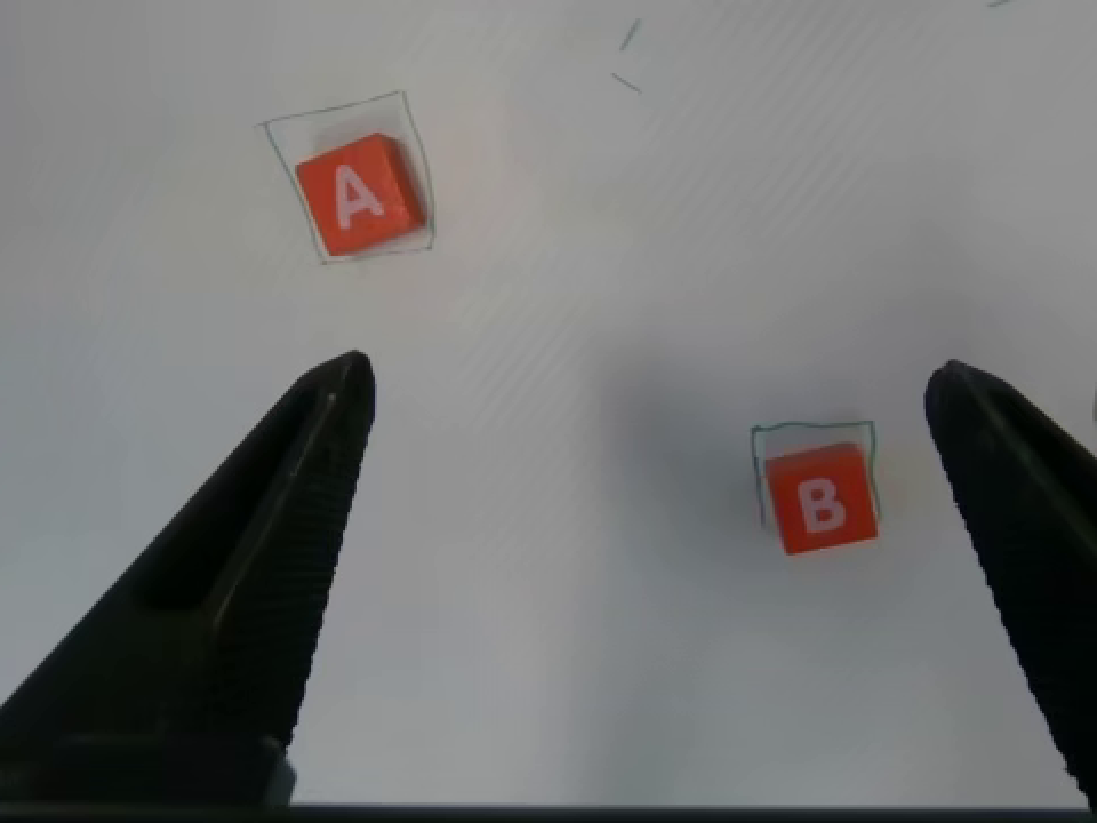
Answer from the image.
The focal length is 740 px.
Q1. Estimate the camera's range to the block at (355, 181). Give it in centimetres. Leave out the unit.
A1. 22.7

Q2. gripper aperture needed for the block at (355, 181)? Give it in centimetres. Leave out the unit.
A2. 3.3

